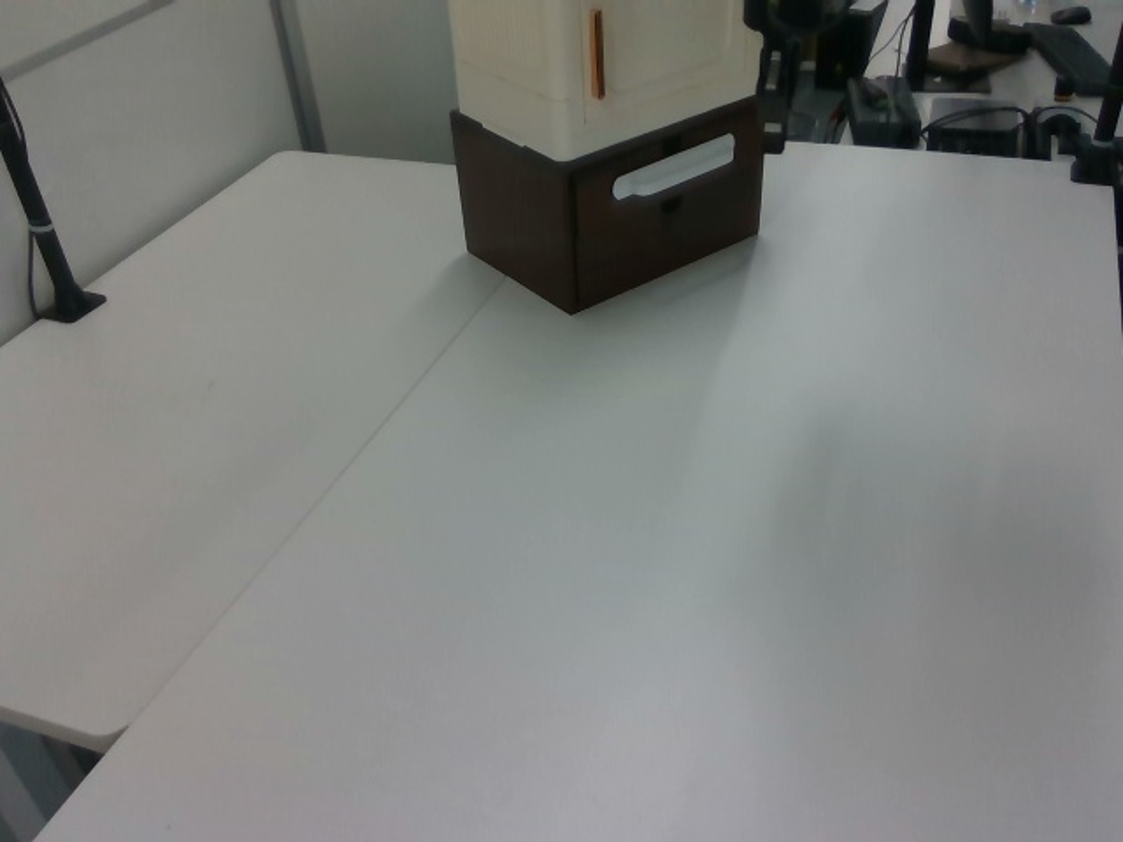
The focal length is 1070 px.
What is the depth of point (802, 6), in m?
0.952
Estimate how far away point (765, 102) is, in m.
0.999
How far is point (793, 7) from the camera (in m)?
0.953
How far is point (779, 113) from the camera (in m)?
1.013
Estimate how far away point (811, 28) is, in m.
0.970
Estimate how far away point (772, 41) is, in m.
0.974
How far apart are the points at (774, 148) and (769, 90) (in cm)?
9.4
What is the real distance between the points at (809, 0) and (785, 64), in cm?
5.7
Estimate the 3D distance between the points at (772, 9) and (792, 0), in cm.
1.8
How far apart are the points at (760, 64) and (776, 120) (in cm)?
5.9
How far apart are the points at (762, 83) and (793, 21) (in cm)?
5.8
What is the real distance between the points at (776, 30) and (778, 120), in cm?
9.7
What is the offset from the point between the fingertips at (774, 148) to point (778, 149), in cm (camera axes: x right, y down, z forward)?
0.1, 0.5, -1.3
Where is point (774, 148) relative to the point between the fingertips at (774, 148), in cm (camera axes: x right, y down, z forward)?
-0.3, 0.4, -1.4
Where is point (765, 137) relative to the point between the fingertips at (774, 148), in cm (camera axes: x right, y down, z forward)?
-1.1, -0.7, -1.2
